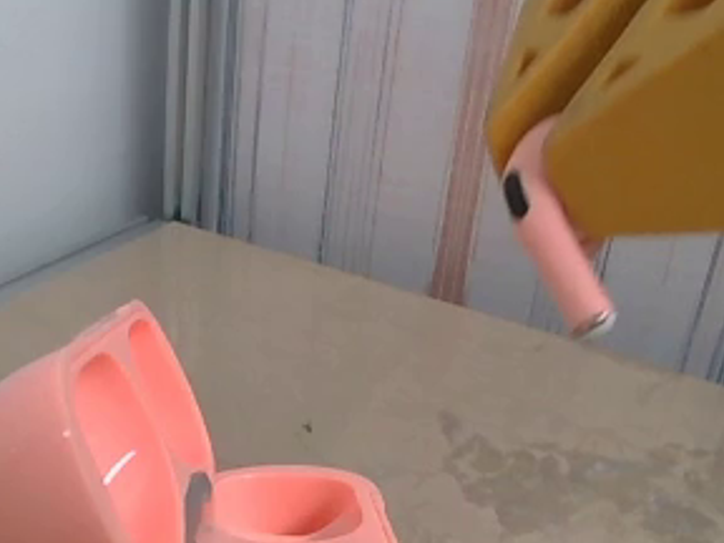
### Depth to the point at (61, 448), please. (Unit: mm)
approx. 63 mm

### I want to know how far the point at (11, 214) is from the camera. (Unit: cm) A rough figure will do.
approx. 79 cm

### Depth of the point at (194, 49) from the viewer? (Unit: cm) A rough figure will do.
approx. 84 cm

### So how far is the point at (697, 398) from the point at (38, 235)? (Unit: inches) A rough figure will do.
approx. 21 in

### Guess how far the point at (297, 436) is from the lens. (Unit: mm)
approx. 558 mm

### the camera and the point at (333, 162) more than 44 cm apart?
yes

